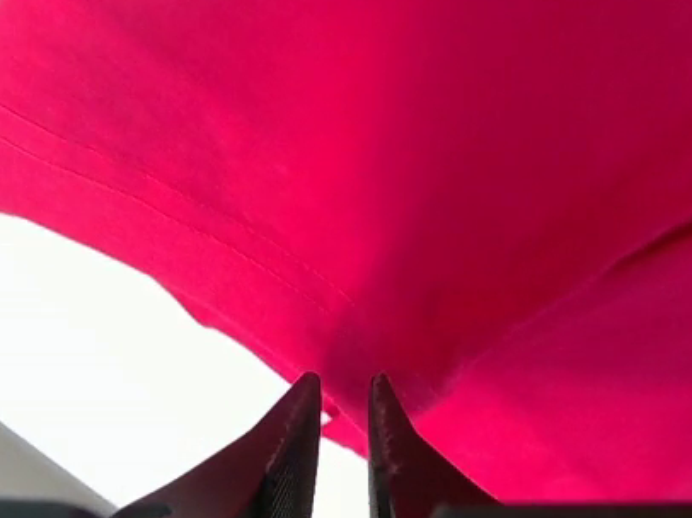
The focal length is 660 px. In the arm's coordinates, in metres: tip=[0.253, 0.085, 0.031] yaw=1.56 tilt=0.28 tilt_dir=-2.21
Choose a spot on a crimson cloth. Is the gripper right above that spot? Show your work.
Crimson cloth: at (507, 149)
Spot straight below the gripper: (355, 342)
Gap right in the image ≈ 0.028 m
Gap up in the image ≈ 0.050 m
Image right, in the arm's axes = (cos(yaw), sin(yaw)) = (cos(1.56), sin(1.56)) = (0.011, 1.000)
Image up, in the arm's axes = (-sin(yaw), cos(yaw)) = (-1.000, 0.011)
Move = gap right × image right + gap up × image up = 0.028 × (0.011, 1.000) + 0.050 × (-1.000, 0.011) = (-0.050, 0.029) m
Target = tip + move = (0.253, 0.085) + (-0.050, 0.029) = (0.203, 0.114) m
Length of the move = √((-0.050)² + 0.029²) = 0.058 m
Lined up (within 0.02 m)? 0.058 ≥ 0.02, so no
